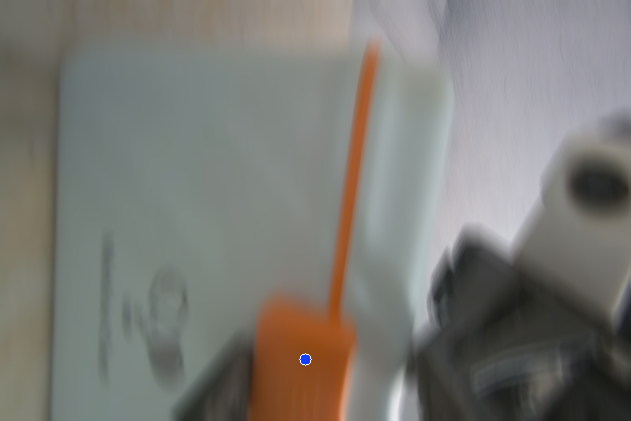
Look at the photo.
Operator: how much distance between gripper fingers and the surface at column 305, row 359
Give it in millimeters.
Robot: 19
